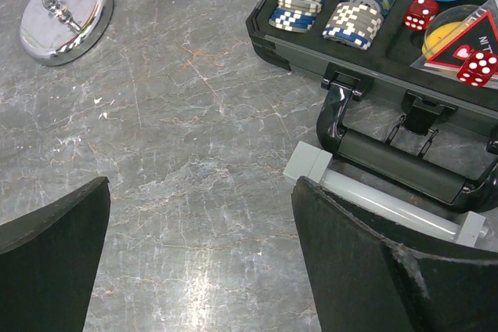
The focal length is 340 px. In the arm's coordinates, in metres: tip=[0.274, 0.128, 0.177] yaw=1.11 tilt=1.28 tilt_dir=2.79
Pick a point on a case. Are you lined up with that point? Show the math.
Case: pixel (373, 73)
Spot straight below the gripper: (266, 230)
Gap right in the picture ≈ 0.098 m
Gap up in the picture ≈ 0.106 m
Picture right, in the arm's axes = (cos(yaw), sin(yaw)) = (cos(1.11), sin(1.11)) = (0.445, 0.896)
Picture up, in the arm's axes = (-sin(yaw), cos(yaw)) = (-0.896, 0.445)
Move = gap right * picture right + gap up * picture up = 0.098 * (0.445, 0.896) + 0.106 * (-0.896, 0.445) = (-0.051, 0.135) m
New position = tip + move = (0.274, 0.128) + (-0.051, 0.135) = (0.223, 0.263) m
Length of the move = sqrt((-0.051)^2 + 0.135^2) = 0.144 m
Lined up (within 0.02 m)? 0.144 >= 0.02, so no
